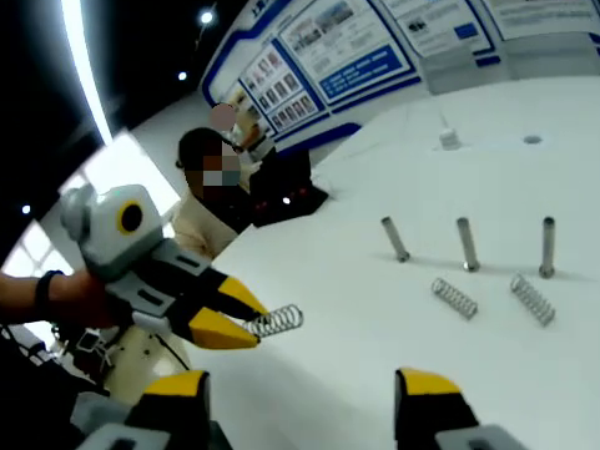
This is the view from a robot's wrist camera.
Query: Could you figure out which of the point at (109, 161) and the point at (202, 262) is farther away?
Result: The point at (109, 161).
Query: the point at (376, 162) further than 0.41 m from cam
Result: yes
Query: Who's closer to the camera, the point at (369, 82) or the point at (145, 177)?
Result: It looks like the point at (369, 82) is nearer.
Query: Depth to the point at (316, 59), please. Round it.
Result: About 2.3 m from the camera.
Query: What's the z-distance of the point at (304, 413) from the camera? Round it.
Result: The point at (304, 413) sits about 0.2 m away.
